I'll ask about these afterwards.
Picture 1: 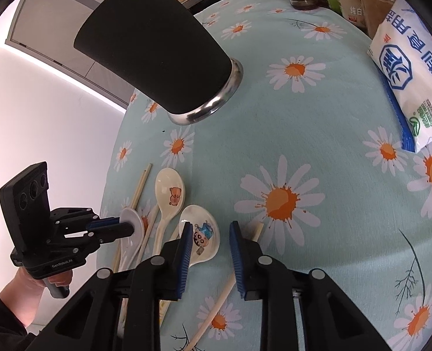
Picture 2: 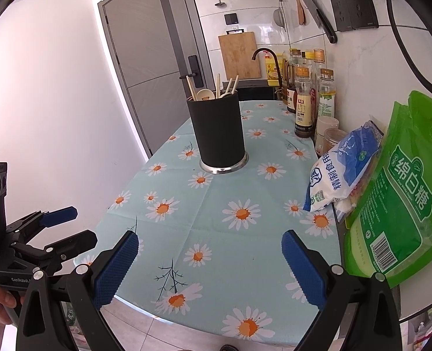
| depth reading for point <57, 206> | 95.7 cm |
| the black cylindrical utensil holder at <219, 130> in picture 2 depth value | 34.6 cm |
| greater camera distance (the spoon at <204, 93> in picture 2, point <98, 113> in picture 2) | Point <98, 113> in picture 2 |
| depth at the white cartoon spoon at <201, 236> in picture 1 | 13.9 cm |
